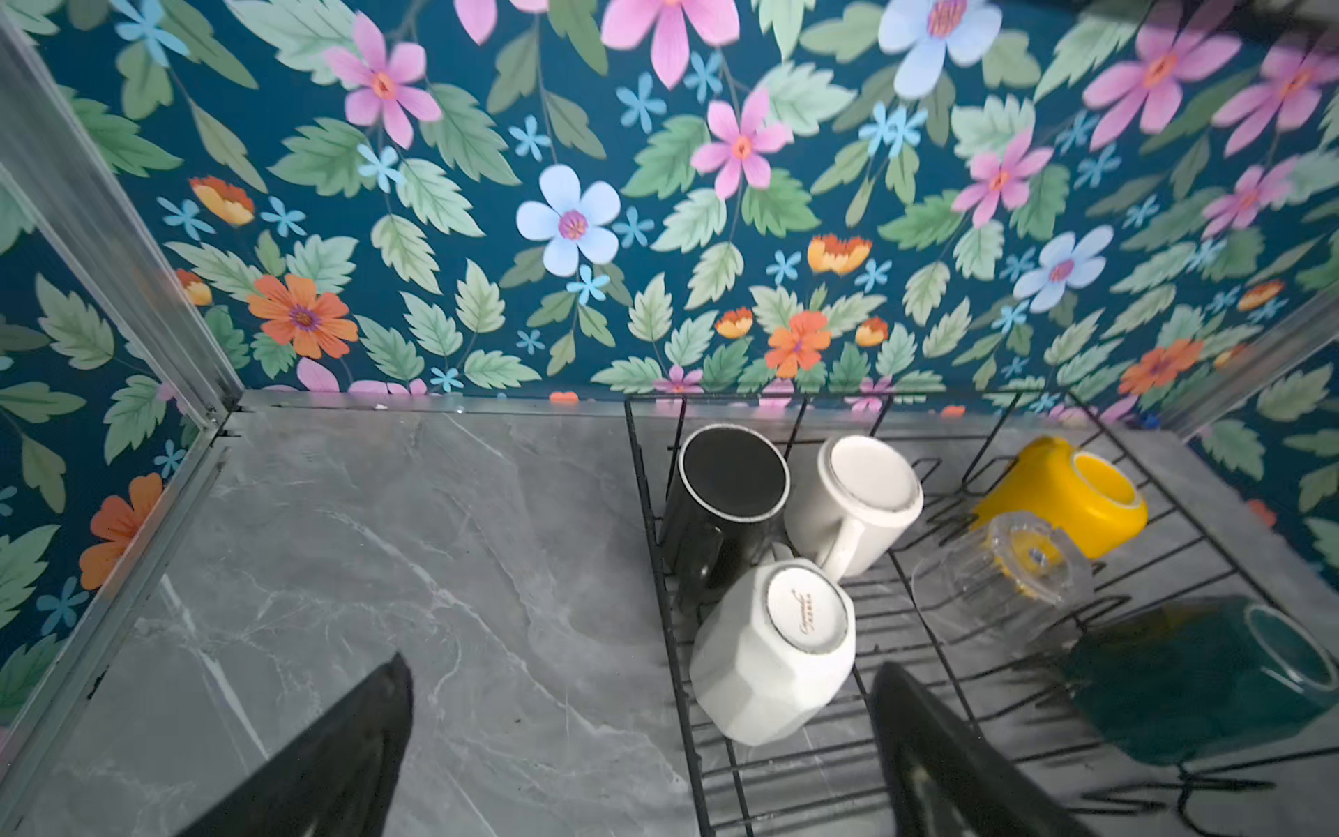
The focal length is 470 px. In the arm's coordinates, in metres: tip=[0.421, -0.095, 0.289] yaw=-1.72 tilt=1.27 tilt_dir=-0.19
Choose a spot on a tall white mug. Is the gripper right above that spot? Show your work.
Tall white mug: pixel (771, 653)
Going straight down, the gripper lands: below the image
Gap right in the image: about 0.089 m
Gap up in the image: about 0.062 m
Image right, in the arm's axes = (cos(yaw), sin(yaw)) = (cos(-1.72), sin(-1.72)) = (-0.149, -0.989)
Image up, in the arm's axes = (-sin(yaw), cos(yaw)) = (0.989, -0.149)
Move = gap right * image right + gap up * image up = 0.089 * (-0.149, -0.989) + 0.062 * (0.989, -0.149) = (0.048, -0.097) m
Goal = tip + move = (0.421, -0.095) + (0.048, -0.097) = (0.469, -0.192) m
Distance to move = sqrt(0.048^2 + (-0.097)^2) = 0.108 m
Lined up (within 0.02 m)? 0.108 >= 0.02, so no
